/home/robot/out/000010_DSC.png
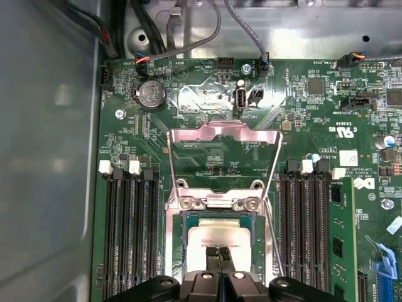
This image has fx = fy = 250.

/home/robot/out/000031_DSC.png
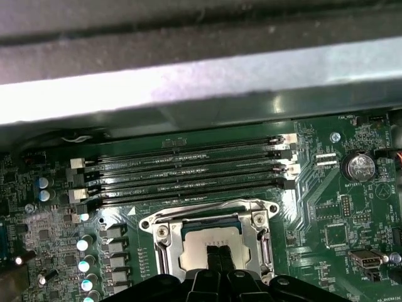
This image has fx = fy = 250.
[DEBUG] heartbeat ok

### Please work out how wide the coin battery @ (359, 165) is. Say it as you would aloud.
one inch

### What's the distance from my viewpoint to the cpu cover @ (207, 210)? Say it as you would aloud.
seven inches

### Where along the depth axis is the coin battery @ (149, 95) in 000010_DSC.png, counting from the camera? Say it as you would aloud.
seven inches

